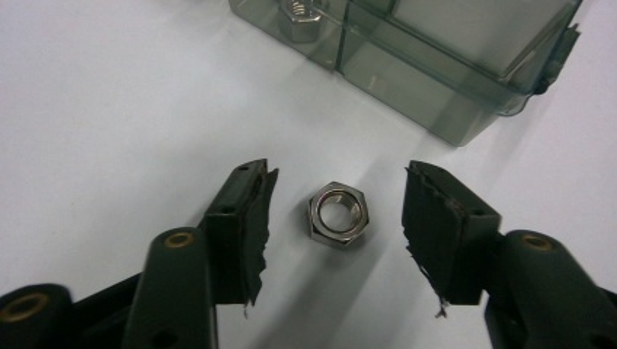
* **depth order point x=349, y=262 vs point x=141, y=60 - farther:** Point x=141, y=60.
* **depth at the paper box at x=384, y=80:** Paper box not found.
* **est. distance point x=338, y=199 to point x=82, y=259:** 9.6 cm.
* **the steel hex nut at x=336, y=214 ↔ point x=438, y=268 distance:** 4.9 cm.
